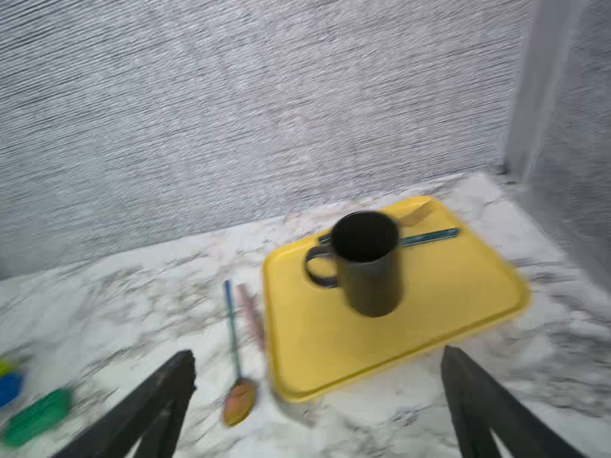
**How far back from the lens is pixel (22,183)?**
Close to 54.0 centimetres.

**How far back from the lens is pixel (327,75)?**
Close to 40.1 centimetres.

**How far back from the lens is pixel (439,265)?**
Close to 34.6 centimetres.

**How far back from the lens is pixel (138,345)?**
Close to 40.3 centimetres.

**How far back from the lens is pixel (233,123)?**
Close to 44.8 centimetres.

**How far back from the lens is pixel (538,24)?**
Close to 35.2 centimetres.

